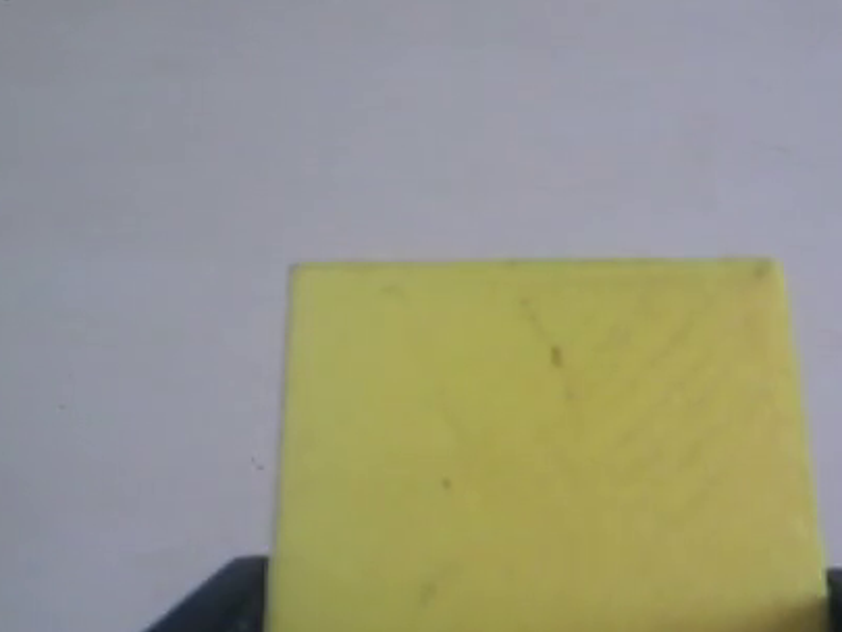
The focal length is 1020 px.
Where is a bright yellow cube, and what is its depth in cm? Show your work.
Location: (547, 576)
Edge pixels: (278, 537), (814, 516)
Apparent span = √((814 − 278)² + (537 − 516)²) = 536 px
Actual span ≈ 5.3 cm
Distance = focal length × actual span / apparent span = 1020 × 5.3 / 536 = 10.1 cm
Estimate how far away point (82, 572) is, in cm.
30.6
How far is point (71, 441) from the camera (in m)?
0.32
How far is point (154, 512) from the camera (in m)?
0.31
